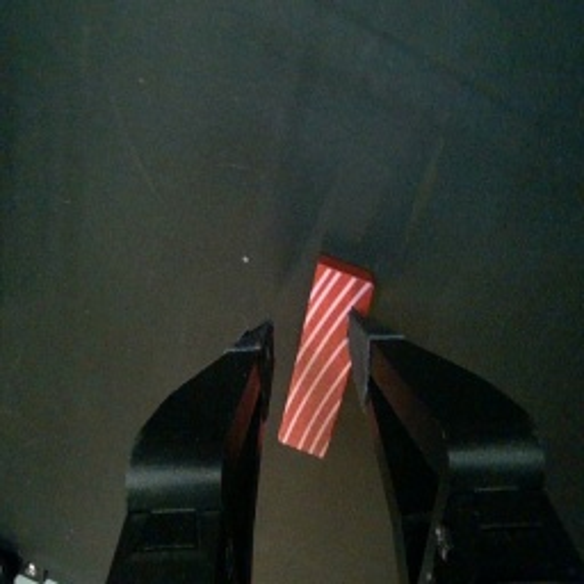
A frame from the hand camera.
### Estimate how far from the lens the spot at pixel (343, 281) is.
13.9 centimetres

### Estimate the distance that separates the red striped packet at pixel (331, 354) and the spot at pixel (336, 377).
0.8 centimetres

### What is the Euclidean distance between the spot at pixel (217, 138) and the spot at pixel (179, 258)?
4.4 centimetres

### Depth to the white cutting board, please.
I don't see the white cutting board anywhere in the frame.

